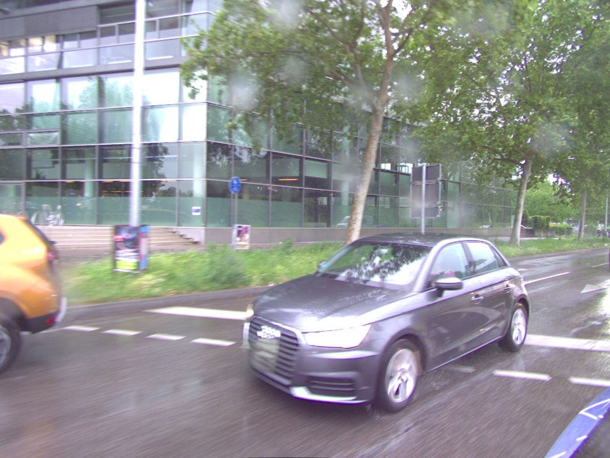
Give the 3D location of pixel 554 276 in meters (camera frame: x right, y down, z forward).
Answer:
(7.49, 1.39, 11.78)

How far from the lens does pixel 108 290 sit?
6.53m

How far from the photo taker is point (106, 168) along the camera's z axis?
40600 mm

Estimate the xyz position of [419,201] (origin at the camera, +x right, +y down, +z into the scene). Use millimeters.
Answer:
(5147, -1192, 17361)

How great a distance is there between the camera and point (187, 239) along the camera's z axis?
1951 centimetres

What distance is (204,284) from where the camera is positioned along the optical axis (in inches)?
303

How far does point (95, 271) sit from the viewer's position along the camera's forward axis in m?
7.62

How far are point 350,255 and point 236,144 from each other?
17.3 m

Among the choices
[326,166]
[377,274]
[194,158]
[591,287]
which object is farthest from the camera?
[326,166]

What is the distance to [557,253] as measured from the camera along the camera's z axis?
22.3m

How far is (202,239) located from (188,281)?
12.6 meters

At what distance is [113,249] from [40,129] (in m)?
19.7

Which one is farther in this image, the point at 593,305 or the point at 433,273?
the point at 593,305

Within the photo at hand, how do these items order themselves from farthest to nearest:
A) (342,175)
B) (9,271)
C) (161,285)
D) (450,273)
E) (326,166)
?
(342,175), (326,166), (161,285), (450,273), (9,271)

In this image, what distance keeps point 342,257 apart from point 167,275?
4.78m

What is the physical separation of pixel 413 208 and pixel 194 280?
40.3 ft

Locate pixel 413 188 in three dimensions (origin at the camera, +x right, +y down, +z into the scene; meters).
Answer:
(4.98, -1.80, 17.57)

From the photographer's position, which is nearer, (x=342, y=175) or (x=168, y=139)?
(x=168, y=139)

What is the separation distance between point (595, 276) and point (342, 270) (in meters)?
11.2

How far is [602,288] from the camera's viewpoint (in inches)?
372

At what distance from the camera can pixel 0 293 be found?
3.51m

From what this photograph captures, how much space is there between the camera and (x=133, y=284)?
696 cm

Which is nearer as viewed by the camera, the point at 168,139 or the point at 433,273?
the point at 433,273
